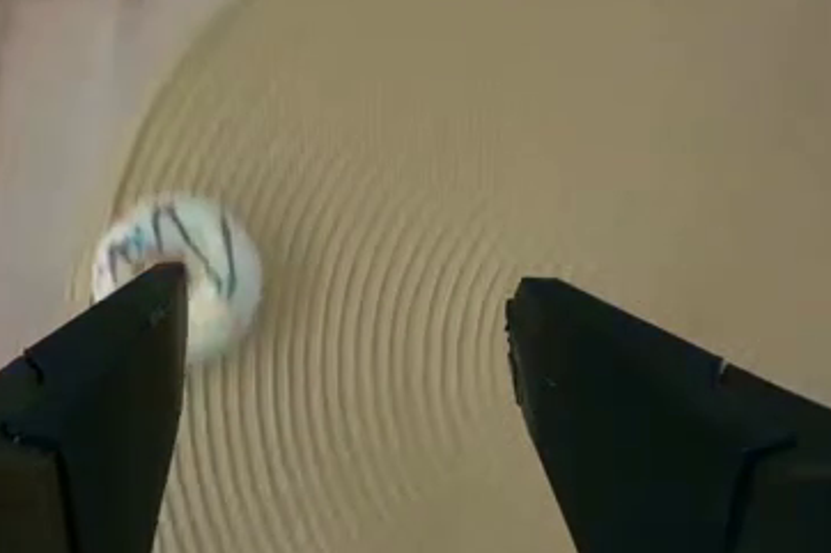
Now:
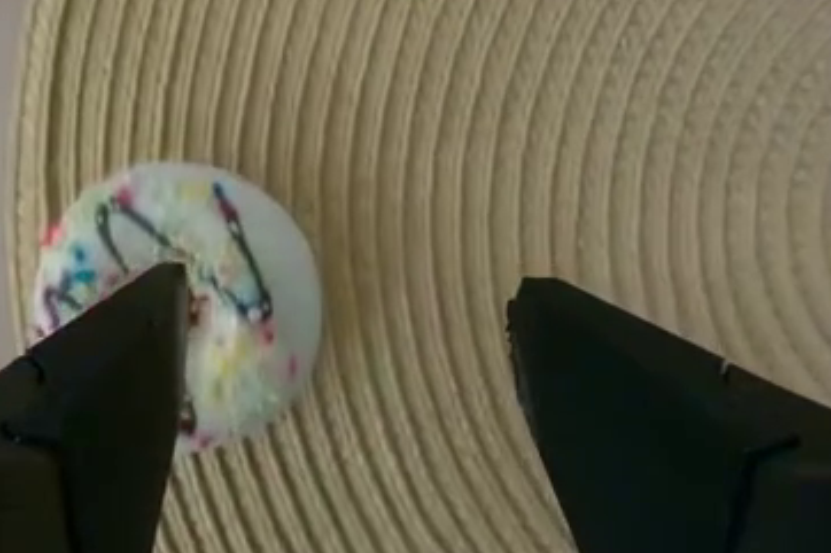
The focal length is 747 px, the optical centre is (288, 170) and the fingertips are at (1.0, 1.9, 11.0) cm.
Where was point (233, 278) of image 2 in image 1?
[218, 265]
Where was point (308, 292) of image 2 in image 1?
[255, 287]
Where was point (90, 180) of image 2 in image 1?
[143, 196]
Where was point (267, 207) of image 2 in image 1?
[245, 235]
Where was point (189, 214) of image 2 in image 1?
[203, 225]
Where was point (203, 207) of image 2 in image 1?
[212, 224]
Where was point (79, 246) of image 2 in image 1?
[138, 226]
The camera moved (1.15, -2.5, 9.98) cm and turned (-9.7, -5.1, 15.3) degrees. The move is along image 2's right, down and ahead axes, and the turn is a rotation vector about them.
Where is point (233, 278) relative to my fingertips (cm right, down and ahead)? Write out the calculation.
Match in image 1: (218, 265)
Lens distortion: small
Without the rotation = (218, 265) rotated by (9.7, 5.1, -15.3) degrees = (295, 145)
Parallax in y = 145 - 278 = -133 px
Pixels from centre = 145 - 170 = -25 px
Depth = (focal length · move down - pixels from centre · move ahead) / parallax = (747 · (-2.5) - (-25) · 9.98) / (-133) = (-1867.5 - (-249.5)) / (-133) = -1618 / (-133) = 12.2 cm
Right of the camera = (x - centre x) · depth / focal length = (233 - 288) · 12.2 / 747 = -0.9 cm
Down from the camera = (y - centre y) · depth / focal length = (278 - 170) · 12.2 / 747 = 1.8 cm
Offset = (right, down, depth) - fingertips = (-0.9, 1.8, 12.2) - (1.0, 1.9, 11.0) = (-1.9, -0.1, 1.2) cm
Would the fingertips close on that exact spot? maybe
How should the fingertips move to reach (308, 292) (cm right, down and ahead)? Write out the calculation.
Match in image 1: (255, 287)
Lens distortion: small
Without the rotation = (255, 287) rotated by (9.7, 5.1, -15.3) degrees = (336, 157)
Parallax in y = 157 - 292 = -135 px
Pixels from centre = 157 - 170 = -13 px
Depth = (focal length · move down - pixels from centre · move ahead) / parallax = (747 · (-2.5) - (-13) · 9.98) / (-135) = (-1867.5 - (-129.74)) / (-135) = -1737.76 / (-135) = 12.9 cm
Right of the camera = (x - centre x) · depth / focal length = (308 - 288) · 12.9 / 747 = 0.3 cm
Down from the camera = (y - centre y) · depth / focal length = (292 - 170) · 12.9 / 747 = 2.1 cm
Offset = (right, down, depth) - fingertips = (0.3, 2.1, 12.9) - (1.0, 1.9, 11.0) = (-0.7, 0.2, 1.9) cm
Would the fingertips close on that exact spot? no
